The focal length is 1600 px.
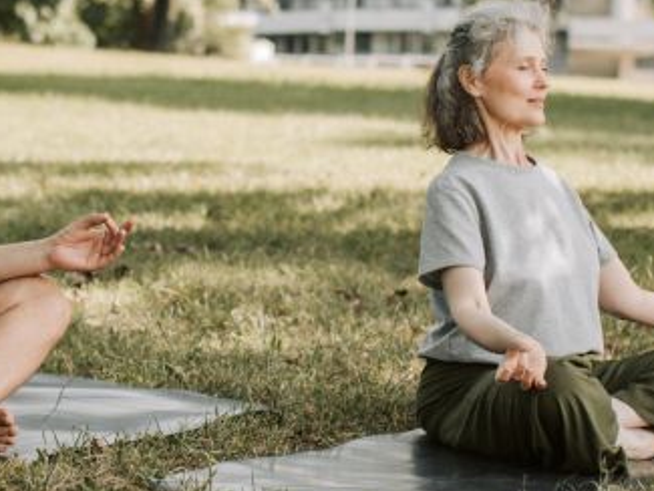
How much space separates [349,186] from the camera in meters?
11.6

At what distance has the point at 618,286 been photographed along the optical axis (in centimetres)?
497

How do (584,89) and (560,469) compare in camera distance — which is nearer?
(560,469)

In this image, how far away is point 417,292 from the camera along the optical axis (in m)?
7.48

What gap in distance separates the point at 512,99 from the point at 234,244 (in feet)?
14.1

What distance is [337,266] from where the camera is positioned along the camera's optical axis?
8.06 metres

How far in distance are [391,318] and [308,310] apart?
36cm

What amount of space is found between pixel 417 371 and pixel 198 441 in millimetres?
1344

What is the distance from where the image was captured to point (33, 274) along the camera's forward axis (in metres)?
4.51

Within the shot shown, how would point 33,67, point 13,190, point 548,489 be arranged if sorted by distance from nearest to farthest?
point 548,489 < point 13,190 < point 33,67

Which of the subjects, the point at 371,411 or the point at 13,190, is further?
the point at 13,190

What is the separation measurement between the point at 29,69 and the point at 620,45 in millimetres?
56159

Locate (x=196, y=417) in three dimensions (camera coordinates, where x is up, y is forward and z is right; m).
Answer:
(-0.54, 4.98, -0.41)

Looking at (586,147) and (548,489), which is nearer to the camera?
(548,489)

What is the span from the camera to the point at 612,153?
50.3 feet

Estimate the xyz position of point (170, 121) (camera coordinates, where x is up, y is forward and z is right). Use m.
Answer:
(1.37, 17.58, -1.73)

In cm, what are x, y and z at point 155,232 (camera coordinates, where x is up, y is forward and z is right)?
(7, 916, -98)

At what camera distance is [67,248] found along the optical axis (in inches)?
170

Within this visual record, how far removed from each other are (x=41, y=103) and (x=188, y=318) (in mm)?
13326

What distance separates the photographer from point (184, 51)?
59.8m

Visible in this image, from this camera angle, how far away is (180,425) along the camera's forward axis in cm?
485

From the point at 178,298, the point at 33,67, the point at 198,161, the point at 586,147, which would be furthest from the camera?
the point at 33,67

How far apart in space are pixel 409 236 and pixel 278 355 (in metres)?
3.36
